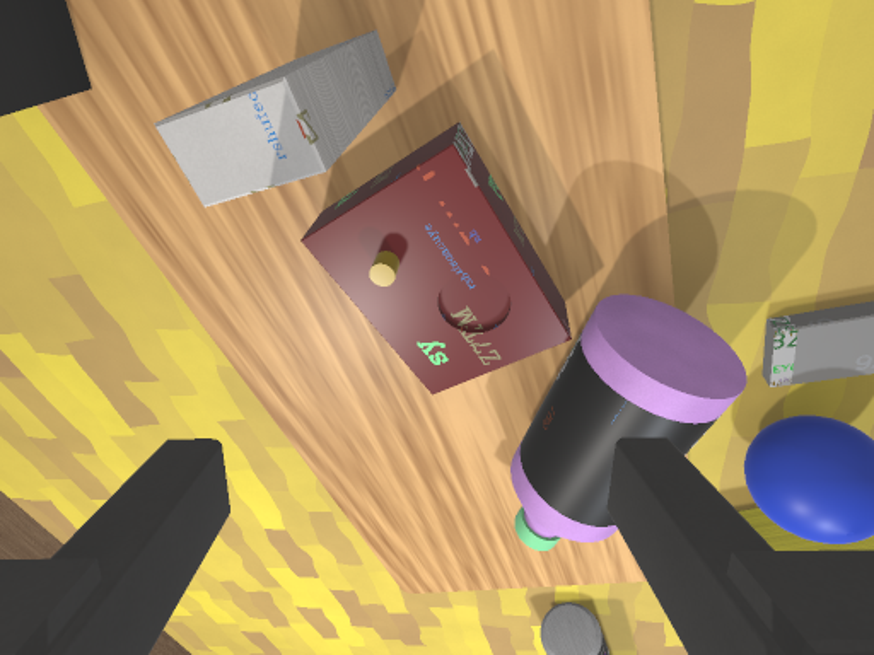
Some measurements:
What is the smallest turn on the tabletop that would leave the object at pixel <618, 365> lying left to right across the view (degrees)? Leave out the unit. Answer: 76
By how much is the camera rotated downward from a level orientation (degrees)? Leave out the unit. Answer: 53
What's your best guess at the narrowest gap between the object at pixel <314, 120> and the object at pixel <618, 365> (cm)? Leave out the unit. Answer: 12.5
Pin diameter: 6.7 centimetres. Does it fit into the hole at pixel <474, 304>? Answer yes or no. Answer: No
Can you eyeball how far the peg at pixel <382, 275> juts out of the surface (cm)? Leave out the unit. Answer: 1.1
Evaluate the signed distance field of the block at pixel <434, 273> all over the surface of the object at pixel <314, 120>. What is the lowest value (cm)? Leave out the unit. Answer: 2.4
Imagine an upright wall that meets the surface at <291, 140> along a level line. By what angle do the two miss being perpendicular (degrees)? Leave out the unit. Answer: 0
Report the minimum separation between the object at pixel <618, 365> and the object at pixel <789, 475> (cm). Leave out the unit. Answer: 5.4
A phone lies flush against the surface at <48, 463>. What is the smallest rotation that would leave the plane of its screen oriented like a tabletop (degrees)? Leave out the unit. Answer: 0
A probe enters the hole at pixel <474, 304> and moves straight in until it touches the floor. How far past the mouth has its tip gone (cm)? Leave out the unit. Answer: 0.3
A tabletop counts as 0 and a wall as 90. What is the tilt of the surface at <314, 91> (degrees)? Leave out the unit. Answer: 90
